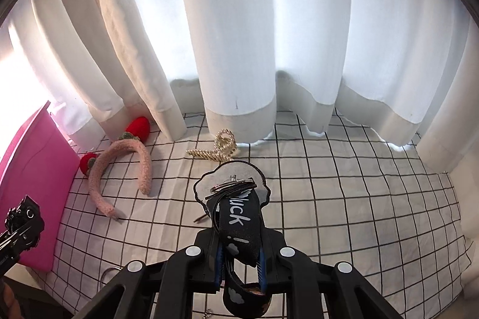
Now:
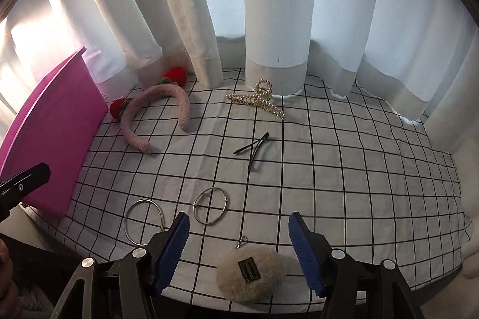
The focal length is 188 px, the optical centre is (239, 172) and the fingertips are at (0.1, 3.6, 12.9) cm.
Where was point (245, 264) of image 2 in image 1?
out of view
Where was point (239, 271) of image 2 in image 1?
out of view
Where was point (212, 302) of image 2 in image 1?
out of view
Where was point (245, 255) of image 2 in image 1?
out of view
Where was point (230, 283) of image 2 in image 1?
out of view
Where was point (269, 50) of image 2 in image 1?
[225, 96]
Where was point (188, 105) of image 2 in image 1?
[149, 164]
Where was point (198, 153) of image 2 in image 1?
[160, 221]
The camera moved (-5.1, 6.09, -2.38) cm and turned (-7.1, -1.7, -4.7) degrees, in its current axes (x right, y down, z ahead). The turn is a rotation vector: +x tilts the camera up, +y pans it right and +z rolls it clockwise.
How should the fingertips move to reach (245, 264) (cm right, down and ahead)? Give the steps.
Match in image 1: out of view, so can't triangulate
Estimated depth ≈ 17.7 cm
Right of the camera ≈ 0.6 cm
Down from the camera ≈ 9.5 cm
From the fingertips = (right, down, depth) - fingertips = (0.6, 9.5, 17.7) - (0.1, 3.6, 12.9) = (0.5, 5.9, 4.8) cm
Between the fingers? no
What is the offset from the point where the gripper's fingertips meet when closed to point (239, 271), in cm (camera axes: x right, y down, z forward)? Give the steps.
Match in image 1: out of view, so can't triangulate
Estimated depth ≈ 17.3 cm
Right of the camera ≈ 0.0 cm
Down from the camera ≈ 10.2 cm
From the fingertips = (right, down, depth) - fingertips = (0.0, 10.2, 17.3) - (0.1, 3.6, 12.9) = (-0.1, 6.6, 4.4) cm
Between the fingers? no
